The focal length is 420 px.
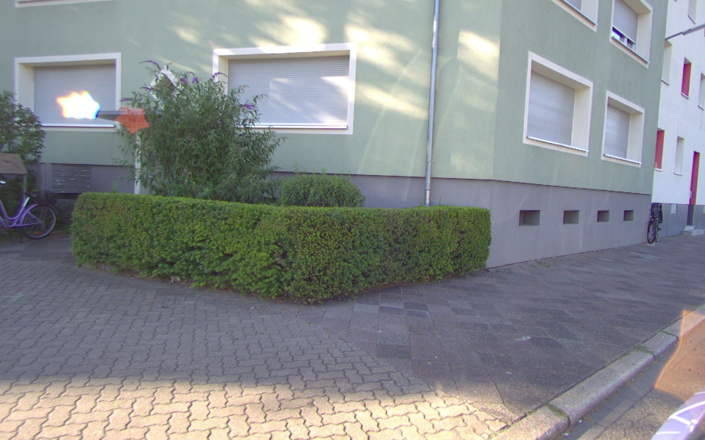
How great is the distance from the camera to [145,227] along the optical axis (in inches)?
209

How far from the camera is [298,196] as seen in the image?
6289 mm

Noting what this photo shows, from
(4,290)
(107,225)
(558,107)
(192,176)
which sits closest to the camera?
(4,290)

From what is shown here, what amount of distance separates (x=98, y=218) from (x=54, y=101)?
696cm

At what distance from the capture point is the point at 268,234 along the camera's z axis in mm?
4825

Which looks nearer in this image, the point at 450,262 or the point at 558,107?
the point at 450,262

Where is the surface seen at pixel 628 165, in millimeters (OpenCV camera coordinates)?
(7839, -1482, 12045)

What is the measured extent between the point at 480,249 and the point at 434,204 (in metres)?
1.16

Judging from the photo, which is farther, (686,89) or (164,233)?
(686,89)

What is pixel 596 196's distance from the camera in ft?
35.5

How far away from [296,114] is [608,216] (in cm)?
899

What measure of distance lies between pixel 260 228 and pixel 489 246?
4.32m

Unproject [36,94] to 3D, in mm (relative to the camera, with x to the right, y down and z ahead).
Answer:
(-8071, -3091, 10546)

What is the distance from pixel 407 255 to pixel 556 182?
481 centimetres

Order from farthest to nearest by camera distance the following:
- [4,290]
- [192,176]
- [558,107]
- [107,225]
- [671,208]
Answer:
[671,208] > [558,107] > [192,176] > [107,225] > [4,290]

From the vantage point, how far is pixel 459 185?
783 cm

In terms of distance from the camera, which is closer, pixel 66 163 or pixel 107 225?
pixel 107 225

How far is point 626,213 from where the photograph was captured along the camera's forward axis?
12.3m

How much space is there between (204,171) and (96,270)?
1.96 metres

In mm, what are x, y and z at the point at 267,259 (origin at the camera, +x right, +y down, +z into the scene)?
(-983, 443, 4890)

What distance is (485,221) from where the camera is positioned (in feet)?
23.7

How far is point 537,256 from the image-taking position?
29.6 feet

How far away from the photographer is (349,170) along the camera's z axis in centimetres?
687
